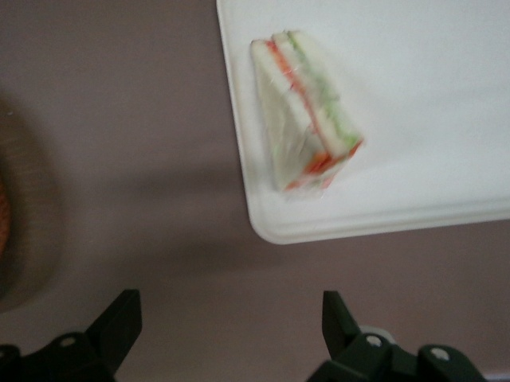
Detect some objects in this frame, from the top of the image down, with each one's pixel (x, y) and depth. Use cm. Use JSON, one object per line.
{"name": "white tray", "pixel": [426, 84], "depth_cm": 28.9}
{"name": "wrapped sandwich", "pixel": [311, 136], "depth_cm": 24.8}

